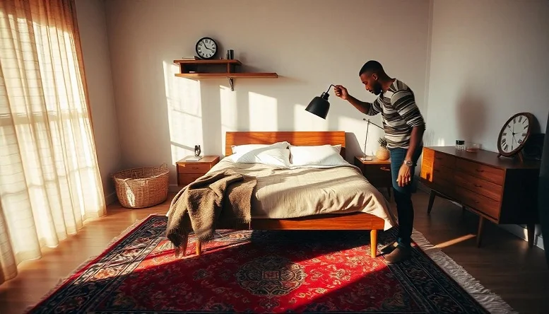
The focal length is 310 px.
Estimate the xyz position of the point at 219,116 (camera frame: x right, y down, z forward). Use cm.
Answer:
(-71, -52, 399)

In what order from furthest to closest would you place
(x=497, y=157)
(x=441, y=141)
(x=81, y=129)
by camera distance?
(x=441, y=141) > (x=81, y=129) > (x=497, y=157)

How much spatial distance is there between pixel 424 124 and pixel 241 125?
2.39 metres

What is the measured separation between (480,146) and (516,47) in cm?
92

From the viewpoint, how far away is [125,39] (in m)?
3.86

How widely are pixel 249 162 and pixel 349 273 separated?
1.76 m

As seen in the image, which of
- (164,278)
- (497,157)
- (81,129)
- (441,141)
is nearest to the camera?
(164,278)

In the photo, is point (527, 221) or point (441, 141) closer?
point (527, 221)

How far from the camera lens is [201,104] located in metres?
3.96

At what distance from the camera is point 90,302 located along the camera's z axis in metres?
1.86

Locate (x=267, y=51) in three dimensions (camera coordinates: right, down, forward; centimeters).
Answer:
(-9, -130, 382)

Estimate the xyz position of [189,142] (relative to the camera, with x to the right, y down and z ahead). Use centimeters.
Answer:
(-110, -19, 406)

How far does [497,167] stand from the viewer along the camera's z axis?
7.39ft

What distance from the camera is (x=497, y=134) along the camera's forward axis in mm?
2803

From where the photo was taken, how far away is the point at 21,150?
7.82 ft

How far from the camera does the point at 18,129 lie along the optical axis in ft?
7.65

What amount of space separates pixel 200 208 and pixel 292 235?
0.91 meters

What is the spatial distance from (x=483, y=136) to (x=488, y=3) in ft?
4.00

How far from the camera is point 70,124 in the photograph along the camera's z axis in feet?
9.68

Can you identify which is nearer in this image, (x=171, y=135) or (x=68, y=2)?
(x=68, y=2)

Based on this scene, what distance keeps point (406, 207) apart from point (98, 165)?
3.03 meters

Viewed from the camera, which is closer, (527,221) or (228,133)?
(527,221)

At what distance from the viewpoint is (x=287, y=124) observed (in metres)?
3.98
